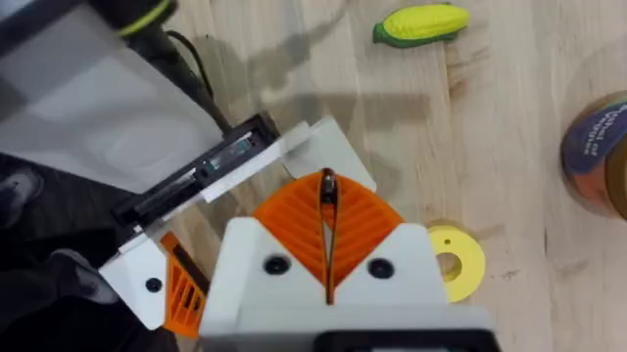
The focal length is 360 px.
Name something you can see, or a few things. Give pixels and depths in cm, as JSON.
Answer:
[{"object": "corn cob", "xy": [421, 23], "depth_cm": 33.3}]

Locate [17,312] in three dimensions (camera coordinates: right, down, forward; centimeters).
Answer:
(-82.9, 39.3, 98.8)

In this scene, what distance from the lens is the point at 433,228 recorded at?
0.401 meters

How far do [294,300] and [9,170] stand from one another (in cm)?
133.2

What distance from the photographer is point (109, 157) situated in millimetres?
154

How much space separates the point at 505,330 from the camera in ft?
1.405

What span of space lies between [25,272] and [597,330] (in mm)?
1358

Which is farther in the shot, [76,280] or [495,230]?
[76,280]

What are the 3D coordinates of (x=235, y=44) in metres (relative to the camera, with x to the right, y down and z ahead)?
(-0.085, -0.131, 0.370)

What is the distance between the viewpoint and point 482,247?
409 mm

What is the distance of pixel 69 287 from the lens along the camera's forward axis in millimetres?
1139

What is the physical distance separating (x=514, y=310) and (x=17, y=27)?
1.633 feet

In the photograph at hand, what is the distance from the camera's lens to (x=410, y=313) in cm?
10.5

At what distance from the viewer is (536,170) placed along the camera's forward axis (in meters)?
0.392

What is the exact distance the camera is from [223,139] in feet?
0.637

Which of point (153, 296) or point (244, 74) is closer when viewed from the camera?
point (153, 296)

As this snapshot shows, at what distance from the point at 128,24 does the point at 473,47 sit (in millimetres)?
350

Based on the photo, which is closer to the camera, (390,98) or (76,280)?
(390,98)
